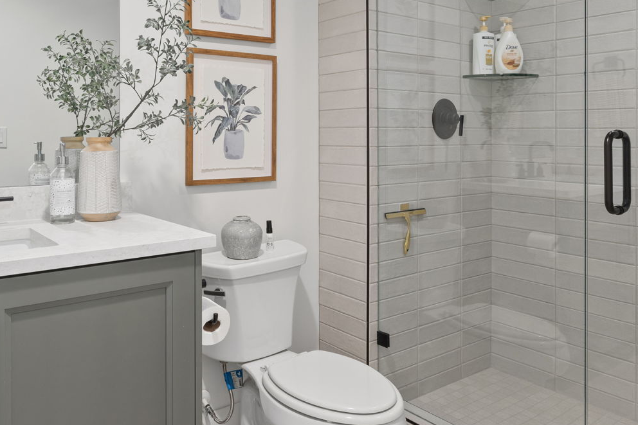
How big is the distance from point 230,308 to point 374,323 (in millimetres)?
699

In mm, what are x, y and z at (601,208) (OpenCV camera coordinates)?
(868, -28, 1904)

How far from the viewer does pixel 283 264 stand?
82.8 inches

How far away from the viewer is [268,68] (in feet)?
7.70

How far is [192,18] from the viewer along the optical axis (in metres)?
2.06

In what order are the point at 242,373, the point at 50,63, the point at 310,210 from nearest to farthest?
the point at 50,63 < the point at 242,373 < the point at 310,210

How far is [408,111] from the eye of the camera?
7.53 ft

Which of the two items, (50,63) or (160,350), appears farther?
(50,63)

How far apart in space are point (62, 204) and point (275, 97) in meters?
1.05

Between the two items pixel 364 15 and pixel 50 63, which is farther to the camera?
pixel 364 15

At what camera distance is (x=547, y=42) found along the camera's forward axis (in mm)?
1941

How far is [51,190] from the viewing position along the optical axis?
5.56 feet

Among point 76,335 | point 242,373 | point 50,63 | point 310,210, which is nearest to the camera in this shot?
point 76,335

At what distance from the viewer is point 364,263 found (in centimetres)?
240

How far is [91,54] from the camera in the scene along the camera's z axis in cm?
180

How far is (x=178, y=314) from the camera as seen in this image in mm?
1490

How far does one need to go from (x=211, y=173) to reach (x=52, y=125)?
652 millimetres

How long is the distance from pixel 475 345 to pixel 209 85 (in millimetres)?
1423

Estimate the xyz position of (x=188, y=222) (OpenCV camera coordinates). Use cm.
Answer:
(-52, 3, 218)

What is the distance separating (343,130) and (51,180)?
4.03 feet

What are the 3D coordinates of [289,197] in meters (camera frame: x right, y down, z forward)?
(-0.15, -0.08, 2.54)

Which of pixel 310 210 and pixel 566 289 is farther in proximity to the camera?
pixel 310 210

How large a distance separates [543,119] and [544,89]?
0.10 m
